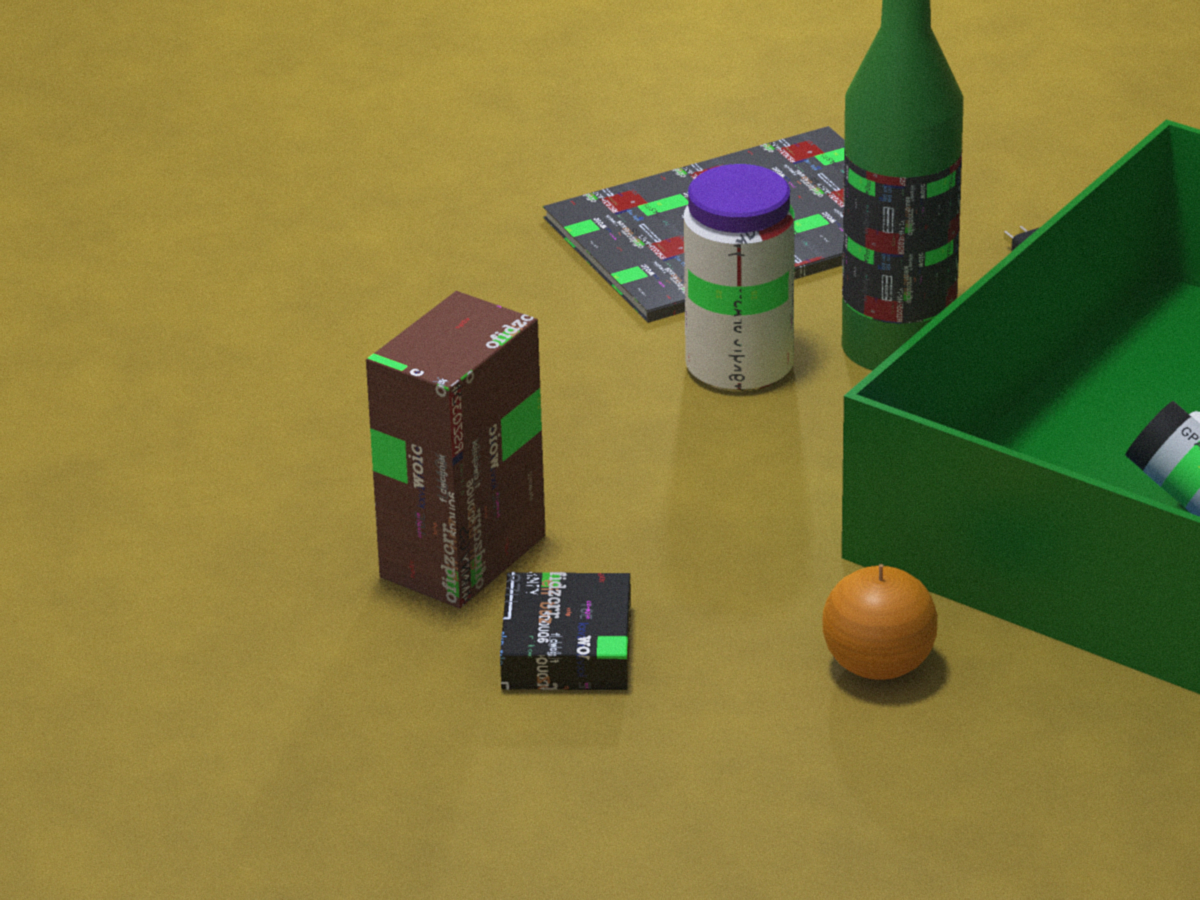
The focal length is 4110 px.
How far is the box at (457, 447) from where the picture was taken? Tell me briefly.
In camera coordinates, the box at (457, 447) has a depth of 2.44 m.
In this picture, how far from the camera is the jar at (739, 277)? Tell me briefly.
Looking through the camera, the jar at (739, 277) is about 2.63 m away.
I'd like the distance from the camera to point (1079, 531). Tell me briefly.
The depth of point (1079, 531) is 2.41 m.
How far does the camera sit from point (568, 630)? Tell me briefly.
Point (568, 630) has a depth from the camera of 2.43 m.
Estimate depth: point (505, 502). Tell me briefly.
Point (505, 502) lies at roughly 2.50 m from the camera.
I'm checking: point (1135, 548) further than 2 m from the camera? Reply YES or NO.
YES
How far back from the lens is point (1177, 132)? Tell me briefly.
From where the picture was taken, point (1177, 132) is about 2.73 m away.
In three-dimensional space, how far apart are the jar at (739, 277) and the box at (457, 447)? Tell me briefly.
The jar at (739, 277) and the box at (457, 447) sit about 0.29 m from each other.
